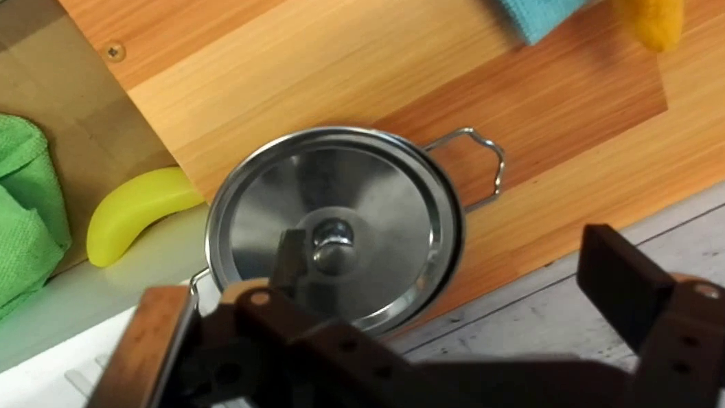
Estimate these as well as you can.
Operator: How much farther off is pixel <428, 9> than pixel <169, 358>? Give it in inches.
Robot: 4.1
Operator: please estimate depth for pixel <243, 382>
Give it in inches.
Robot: 4.2
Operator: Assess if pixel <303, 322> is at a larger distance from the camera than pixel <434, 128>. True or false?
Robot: false
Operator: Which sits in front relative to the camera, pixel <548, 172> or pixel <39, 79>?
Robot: pixel <548, 172>
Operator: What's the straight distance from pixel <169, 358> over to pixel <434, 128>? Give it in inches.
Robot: 6.1
